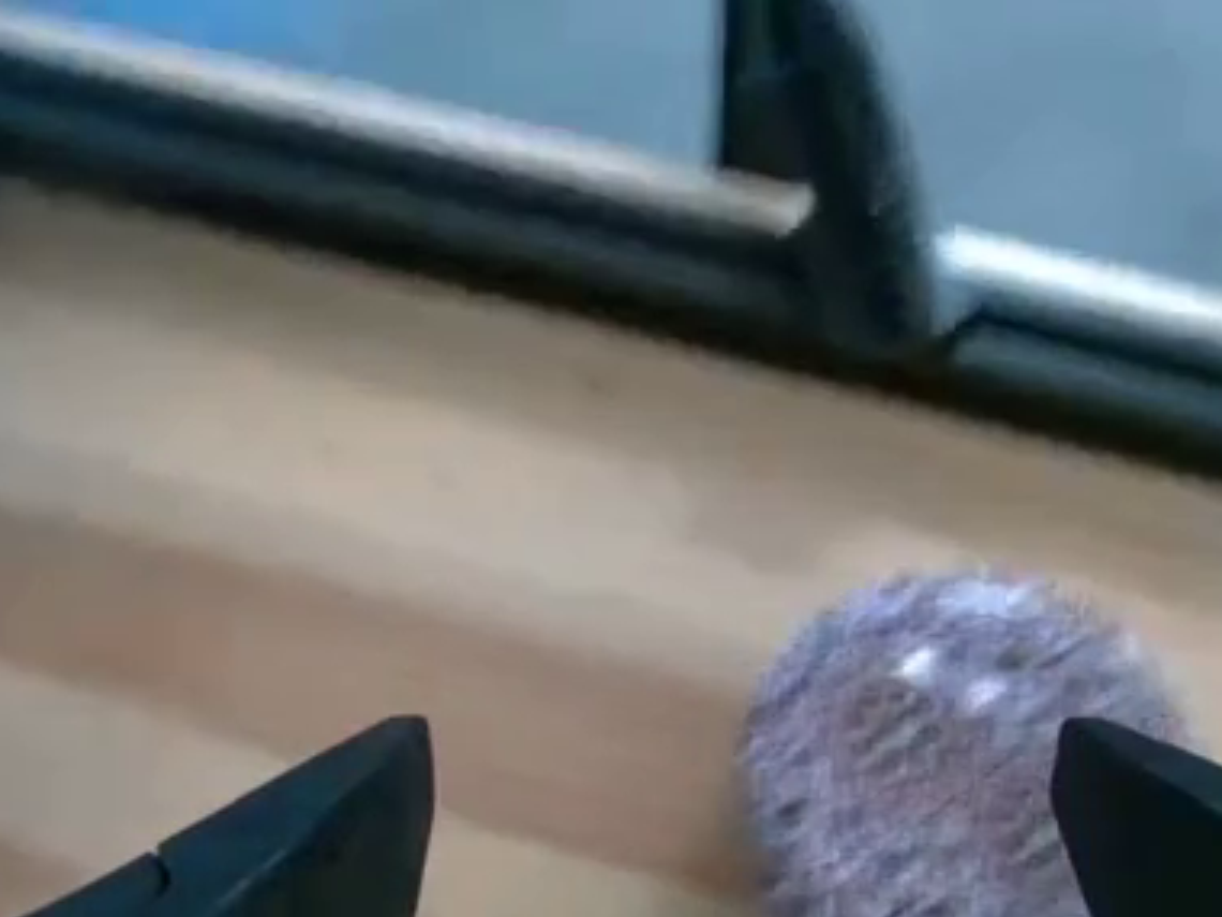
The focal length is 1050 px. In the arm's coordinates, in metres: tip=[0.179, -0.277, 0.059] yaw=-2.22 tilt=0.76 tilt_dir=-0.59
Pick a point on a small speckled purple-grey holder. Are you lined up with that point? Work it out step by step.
Small speckled purple-grey holder: at (959, 799)
Going straight down, the gripper lands at: (762, 814)
Error right in the picture ≈ 0.026 m
Error up in the picture ≈ 0.002 m
Picture right, in the arm's axes = (cos(yaw), sin(yaw)) = (cos(-2.22), sin(-2.22)) = (-0.605, -0.797)
Picture up, in the arm's axes = (-sin(yaw), cos(yaw)) = (0.797, -0.605)
Move = error right × picture right + error up × picture up = 0.026 × (-0.605, -0.797) + 0.002 × (0.797, -0.605) = (-0.014, -0.022) m
Goal = tip + move = (0.179, -0.277) + (-0.014, -0.022) = (0.165, -0.299) m
Length of the move = √((-0.014)² + (-0.022)²) = 0.026 m
Lined up (within 0.02 m)? 0.026 ≥ 0.02, so no
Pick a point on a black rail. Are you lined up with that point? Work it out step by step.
Black rail: at (580, 207)
Going straight down, the gripper lands at: (762, 814)
Error right in the picture ≈ -0.032 m
Error up in the picture ≈ 0.120 m
Picture right, in the arm's axes = (cos(yaw), sin(yaw)) = (cos(-2.22), sin(-2.22)) = (-0.605, -0.797)
Picture up, in the arm's axes = (-sin(yaw), cos(yaw)) = (0.797, -0.605)
Move = error right × picture right + error up × picture up = -0.032 × (-0.605, -0.797) + 0.120 × (0.797, -0.605) = (0.115, -0.047) m
Goal = tip + move = (0.179, -0.277) + (0.115, -0.047) = (0.294, -0.324) m
Length of the move = √(0.115² + (-0.047)²) = 0.124 m
Lined up (within 0.02 m)? 0.124 ≥ 0.02, so no
